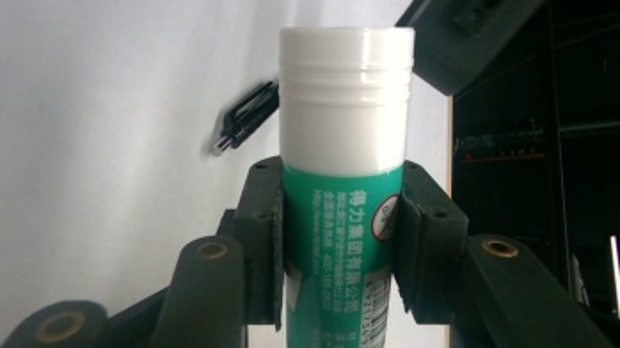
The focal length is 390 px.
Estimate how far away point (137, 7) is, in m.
0.156
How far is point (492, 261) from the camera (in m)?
0.067
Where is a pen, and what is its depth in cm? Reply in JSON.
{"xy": [254, 109], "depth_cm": 19.8}
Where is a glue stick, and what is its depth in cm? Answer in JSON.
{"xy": [345, 64], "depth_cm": 7.0}
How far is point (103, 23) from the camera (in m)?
0.144
